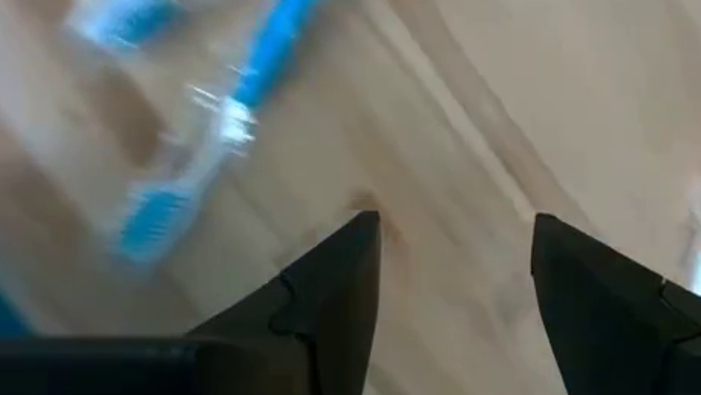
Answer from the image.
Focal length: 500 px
In gripper-forward terms, how far away is the toothbrush at pixel (167, 199) from the tips? No need to be exact. Tell me briefly.
The toothbrush at pixel (167, 199): 2 inches.
Exercise: find the lateral displacement from the fingertips to the toothbrush at pixel (167, 199). No need to be exact. Tell me briefly.
Should be 4 inches left.
